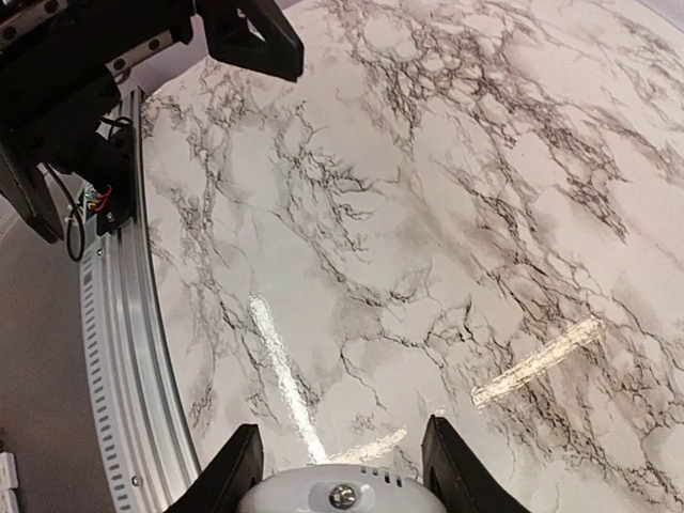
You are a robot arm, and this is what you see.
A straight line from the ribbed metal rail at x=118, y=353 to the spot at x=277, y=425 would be 20 centimeters long.
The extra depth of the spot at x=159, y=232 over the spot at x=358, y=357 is 12 centimeters.
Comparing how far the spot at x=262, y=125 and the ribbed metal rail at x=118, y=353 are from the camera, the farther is the spot at x=262, y=125.
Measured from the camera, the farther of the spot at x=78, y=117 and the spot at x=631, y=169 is the spot at x=631, y=169.
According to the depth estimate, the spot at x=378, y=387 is 24 centimeters from the camera.
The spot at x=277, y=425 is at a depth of 25 centimeters.
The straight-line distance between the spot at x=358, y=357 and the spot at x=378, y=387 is 3 centimeters.
